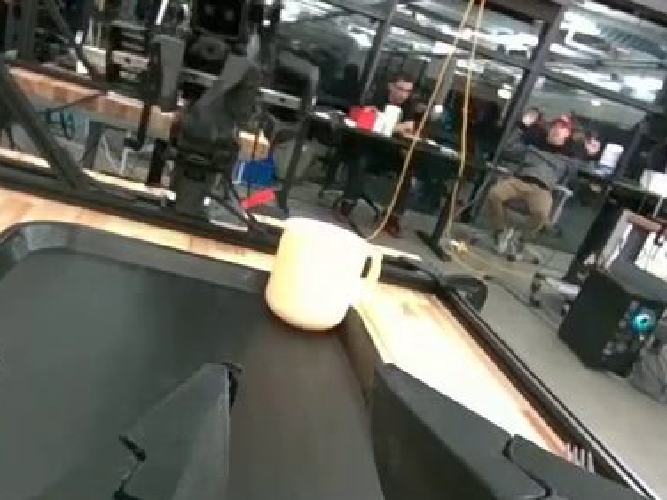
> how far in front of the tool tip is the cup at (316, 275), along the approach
About 17.0 in, forward only.
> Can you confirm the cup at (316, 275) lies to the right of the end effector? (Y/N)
Y
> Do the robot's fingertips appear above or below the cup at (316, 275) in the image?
In the image, the robot's fingertips are below the cup at (316, 275).
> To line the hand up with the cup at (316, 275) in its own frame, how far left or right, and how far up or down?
Move the gripper 1.8 in to the right and 4.6 in down.
